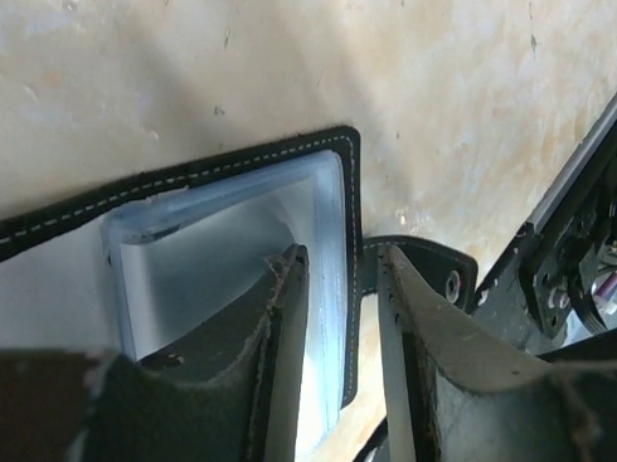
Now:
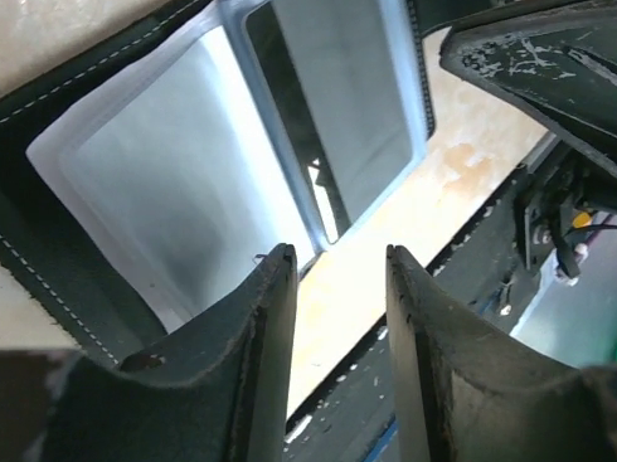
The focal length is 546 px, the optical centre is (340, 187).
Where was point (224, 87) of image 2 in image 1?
hidden
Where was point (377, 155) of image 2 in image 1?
hidden
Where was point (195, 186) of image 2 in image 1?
out of view
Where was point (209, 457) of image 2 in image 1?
on the gripper
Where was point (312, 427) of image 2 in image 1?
out of view
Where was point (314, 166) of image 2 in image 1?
hidden
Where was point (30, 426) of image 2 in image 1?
on the gripper
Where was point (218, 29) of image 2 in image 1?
out of view
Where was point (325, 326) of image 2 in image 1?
out of view
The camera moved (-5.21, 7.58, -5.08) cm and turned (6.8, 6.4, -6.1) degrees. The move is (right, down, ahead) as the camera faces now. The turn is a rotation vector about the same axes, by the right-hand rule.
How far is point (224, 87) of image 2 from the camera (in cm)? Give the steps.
Same point in image 1: hidden, so can't triangulate
Depth ≈ 14.0 cm
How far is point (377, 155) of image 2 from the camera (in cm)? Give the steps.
Same point in image 1: hidden, so can't triangulate
Depth ≈ 19.7 cm
